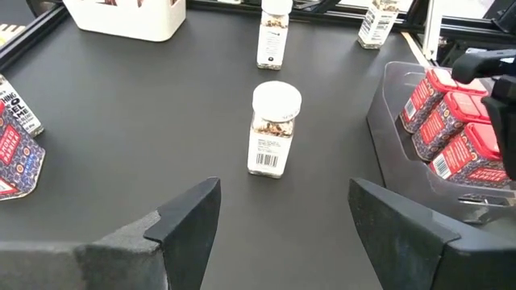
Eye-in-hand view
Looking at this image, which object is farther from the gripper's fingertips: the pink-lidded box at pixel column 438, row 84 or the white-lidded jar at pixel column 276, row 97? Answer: the pink-lidded box
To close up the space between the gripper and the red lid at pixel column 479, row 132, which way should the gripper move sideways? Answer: right
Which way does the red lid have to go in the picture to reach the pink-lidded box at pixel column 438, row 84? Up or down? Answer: up
